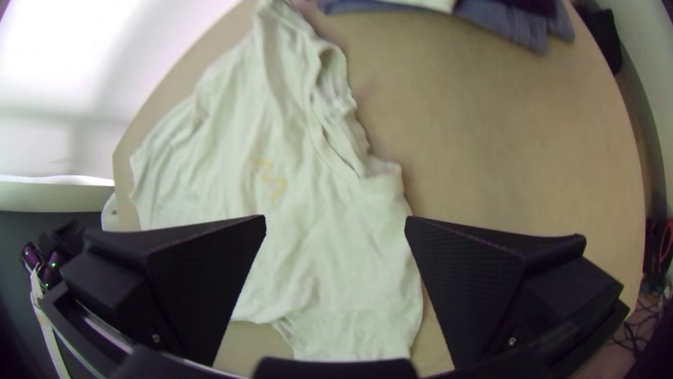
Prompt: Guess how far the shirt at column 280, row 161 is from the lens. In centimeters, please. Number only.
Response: 29.2

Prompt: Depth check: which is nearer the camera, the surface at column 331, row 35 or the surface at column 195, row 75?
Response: surface at column 331, row 35

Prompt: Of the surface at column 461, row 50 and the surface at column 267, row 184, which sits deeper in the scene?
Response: surface at column 267, row 184

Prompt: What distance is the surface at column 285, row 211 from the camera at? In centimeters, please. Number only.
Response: 28.6

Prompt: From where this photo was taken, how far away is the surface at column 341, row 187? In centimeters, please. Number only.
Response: 26.1

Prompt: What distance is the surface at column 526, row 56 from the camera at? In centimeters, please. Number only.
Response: 18.5

